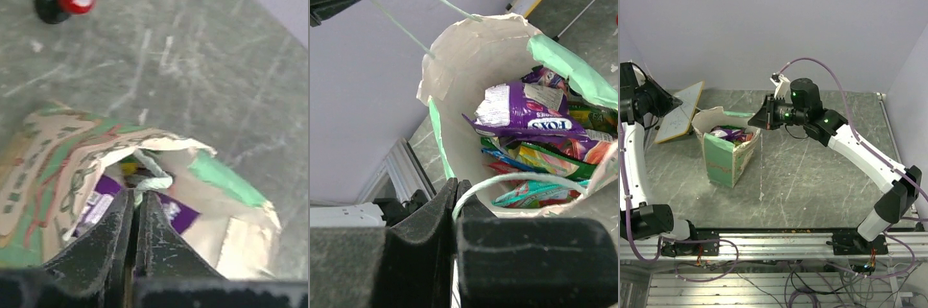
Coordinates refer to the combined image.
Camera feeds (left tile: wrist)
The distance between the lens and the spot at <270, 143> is 793 mm.
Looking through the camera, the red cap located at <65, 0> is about 417 mm away.
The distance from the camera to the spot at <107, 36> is 531 mm.
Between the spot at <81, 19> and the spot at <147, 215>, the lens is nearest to the spot at <147, 215>.
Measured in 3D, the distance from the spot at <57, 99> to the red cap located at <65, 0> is 124 mm.
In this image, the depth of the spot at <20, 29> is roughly 457 mm.
